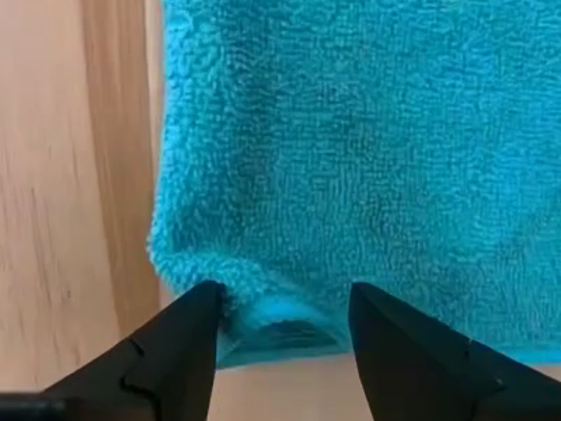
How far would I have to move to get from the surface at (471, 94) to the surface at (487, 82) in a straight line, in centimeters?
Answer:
0.6 cm
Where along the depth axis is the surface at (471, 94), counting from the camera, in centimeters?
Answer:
14.0 cm
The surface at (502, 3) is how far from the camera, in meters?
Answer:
0.140 m
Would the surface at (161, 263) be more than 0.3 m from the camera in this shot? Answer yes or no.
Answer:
no
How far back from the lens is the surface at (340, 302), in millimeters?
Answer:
131 mm
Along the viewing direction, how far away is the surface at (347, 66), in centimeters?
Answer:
13.0 cm
